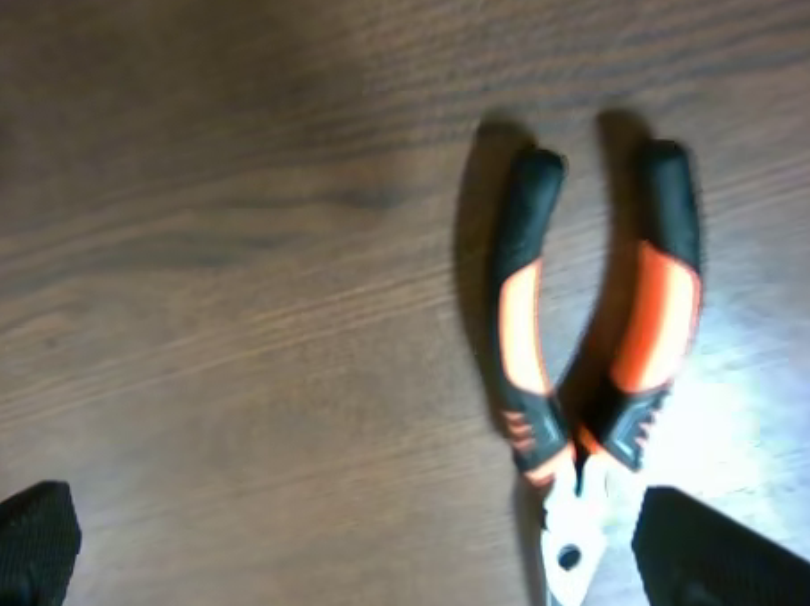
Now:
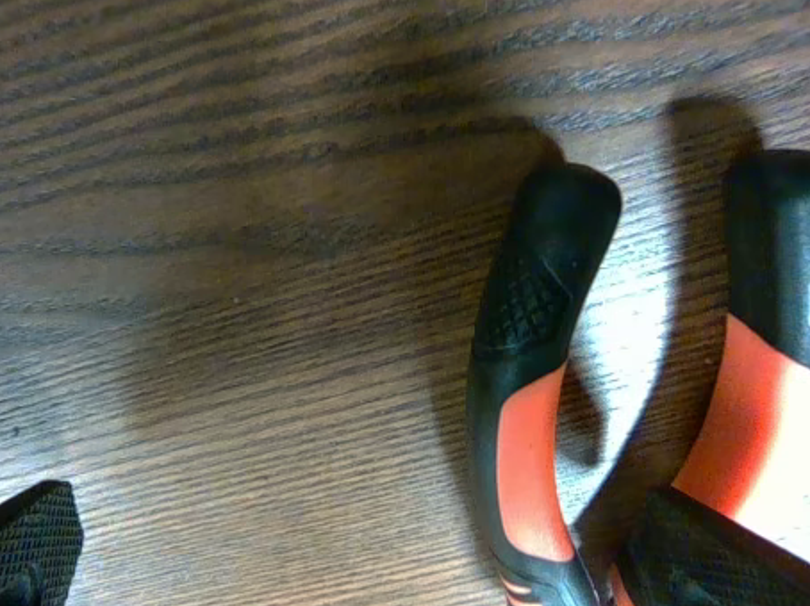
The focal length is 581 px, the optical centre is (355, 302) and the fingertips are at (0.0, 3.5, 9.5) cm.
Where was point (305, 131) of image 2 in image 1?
[380, 133]
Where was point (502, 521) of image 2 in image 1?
[503, 367]
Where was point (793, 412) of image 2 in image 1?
[674, 294]
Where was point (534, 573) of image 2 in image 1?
[525, 402]
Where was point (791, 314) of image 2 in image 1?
[668, 232]
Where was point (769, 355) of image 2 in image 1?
[660, 260]
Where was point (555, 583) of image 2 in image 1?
[539, 411]
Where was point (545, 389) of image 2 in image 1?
[529, 272]
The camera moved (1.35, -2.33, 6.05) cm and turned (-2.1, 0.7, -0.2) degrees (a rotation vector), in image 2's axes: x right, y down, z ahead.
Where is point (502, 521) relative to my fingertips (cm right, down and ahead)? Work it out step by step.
In image 1: (503, 367)
Lens distortion: small
With the camera's turn undone = (503, 367) rotated by (2.1, -0.7, 0.2) degrees = (495, 346)
Parallax in y = 346 - 521 = -175 px
Pixels from centre = 346 - 302 = 44 px
Depth = (focal length * move down - pixels from centre * move ahead) / parallax = (581 * (-2.33) - 44 * 6.05) / (-175) = (-1353.73 - 266.2) / (-175) = -1619.93 / (-175) = 9.3 cm
Right of the camera = (x - centre x) * depth / focal length = (502 - 355) * 9.3 / 581 = 2.4 cm
Down from the camera = (y - centre y) * depth / focal length = (521 - 302) * 9.3 / 581 = 3.5 cm
From the fingertips = (right, down, depth) - fingertips = (2.4, 3.5, 9.3) - (0.0, 3.5, 9.5) = (2.4, 0.0, -0.2) cm
Between the fingers? maybe
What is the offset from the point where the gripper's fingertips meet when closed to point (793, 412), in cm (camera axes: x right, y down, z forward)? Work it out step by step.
In image 1: (674, 294)
Lens distortion: small
With the camera's turn undone = (674, 294) rotated by (2.1, -0.7, 0.2) degrees = (665, 274)
Parallax in y = 274 - 412 = -138 px
Pixels from centre = 274 - 302 = -28 px
Depth = (focal length * move down - pixels from centre * move ahead) / parallax = (581 * (-2.33) - (-28) * 6.05) / (-138) = (-1353.73 - (-169.4)) / (-138) = -1184.33 / (-138) = 8.6 cm
Right of the camera = (x - centre x) * depth / focal length = (793 - 355) * 8.6 / 581 = 6.5 cm
Down from the camera = (y - centre y) * depth / focal length = (412 - 302) * 8.6 / 581 = 1.6 cm
From the fingertips = (right, down, depth) - fingertips = (6.5, 1.6, 8.6) - (0.0, 3.5, 9.5) = (6.5, -1.9, -0.9) cm
Between the fingers? no
